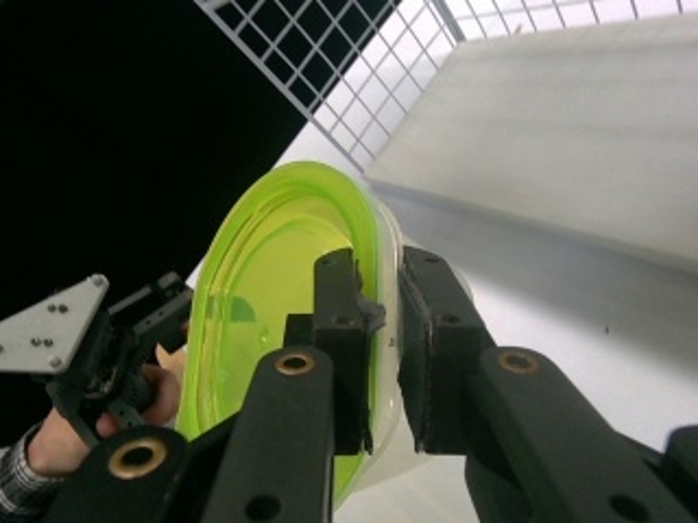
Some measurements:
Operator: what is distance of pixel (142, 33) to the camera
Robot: 98.9 cm.
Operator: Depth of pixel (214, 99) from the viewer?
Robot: 110.8 cm.
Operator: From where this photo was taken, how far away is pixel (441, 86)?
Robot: 40.7 cm.
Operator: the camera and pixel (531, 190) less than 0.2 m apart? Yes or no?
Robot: No.
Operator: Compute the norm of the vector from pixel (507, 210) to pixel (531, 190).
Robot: 1.8 cm.
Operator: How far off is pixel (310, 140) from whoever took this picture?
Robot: 54.0 cm.
